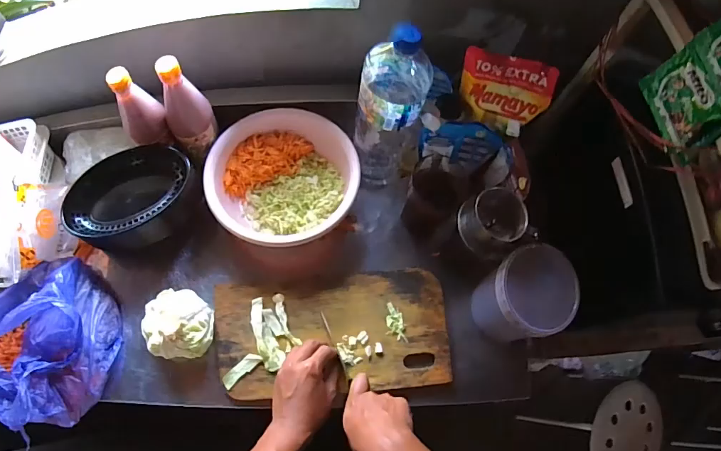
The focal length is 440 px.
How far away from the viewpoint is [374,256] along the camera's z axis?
697 mm

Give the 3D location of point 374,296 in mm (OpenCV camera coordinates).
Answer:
(21, 107, 656)

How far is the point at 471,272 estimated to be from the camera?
74.3cm

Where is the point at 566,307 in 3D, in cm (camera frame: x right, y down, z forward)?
(28.9, 9.9, 54.9)

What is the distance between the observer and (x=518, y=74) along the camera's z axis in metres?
0.577

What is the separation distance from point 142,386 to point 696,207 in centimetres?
87.6

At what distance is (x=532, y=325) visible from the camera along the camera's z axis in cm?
54.0

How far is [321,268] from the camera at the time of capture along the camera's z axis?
2.217 ft

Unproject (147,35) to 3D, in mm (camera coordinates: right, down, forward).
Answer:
(-307, -307, 569)

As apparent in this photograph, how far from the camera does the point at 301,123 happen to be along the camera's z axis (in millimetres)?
692

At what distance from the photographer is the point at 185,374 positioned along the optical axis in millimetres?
592

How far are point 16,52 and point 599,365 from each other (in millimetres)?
1512

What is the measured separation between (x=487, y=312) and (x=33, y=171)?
0.779 m

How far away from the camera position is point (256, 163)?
0.681 metres

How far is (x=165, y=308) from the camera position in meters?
0.566
